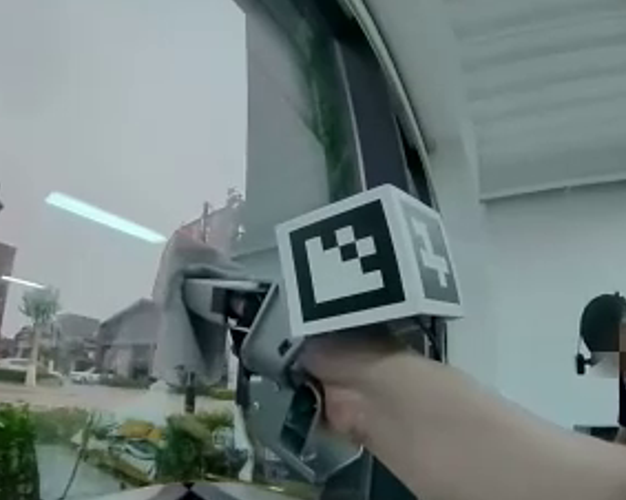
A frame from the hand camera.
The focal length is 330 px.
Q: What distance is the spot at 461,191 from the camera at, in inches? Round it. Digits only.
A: 75
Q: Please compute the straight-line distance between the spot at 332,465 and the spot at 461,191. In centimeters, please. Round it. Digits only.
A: 192
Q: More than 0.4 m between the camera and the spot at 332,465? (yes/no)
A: No
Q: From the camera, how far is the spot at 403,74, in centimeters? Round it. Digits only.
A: 155
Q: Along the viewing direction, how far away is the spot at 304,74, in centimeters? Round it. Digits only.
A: 126
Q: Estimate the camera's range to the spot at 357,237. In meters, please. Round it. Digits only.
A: 0.17
